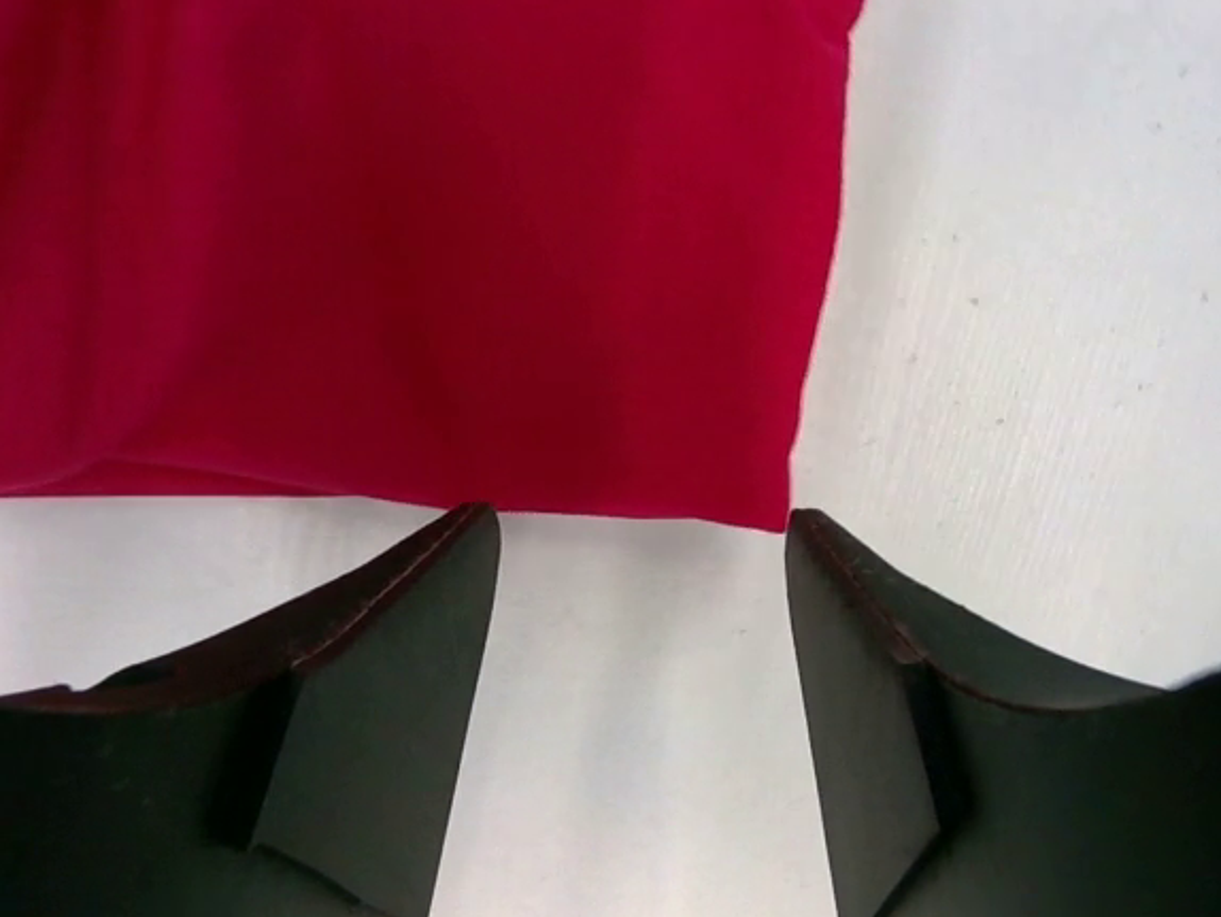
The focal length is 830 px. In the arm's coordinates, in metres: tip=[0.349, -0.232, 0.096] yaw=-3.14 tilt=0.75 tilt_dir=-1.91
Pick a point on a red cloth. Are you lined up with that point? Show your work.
Red cloth: at (437, 205)
Spot straight below the gripper: (581, 460)
Gap right in the image ≈ -0.031 m
Gap up in the image ≈ 0.059 m
Image right, in the arm's axes = (cos(yaw), sin(yaw)) = (cos(-3.14), sin(-3.14)) = (-1.000, -0.002)
Image up, in the arm's axes = (-sin(yaw), cos(yaw)) = (0.002, -1.000)
Move = gap right · image right + gap up · image up = -0.031 · (-1.000, -0.002) + 0.059 · (0.002, -1.000) = (0.031, -0.059) m
New position = tip + move = (0.349, -0.232) + (0.031, -0.059) = (0.380, -0.291) m
Distance to move = √(0.031² + (-0.059)²) = 0.067 m
Lined up (within 0.02 m)? 0.067 ≥ 0.02, so no
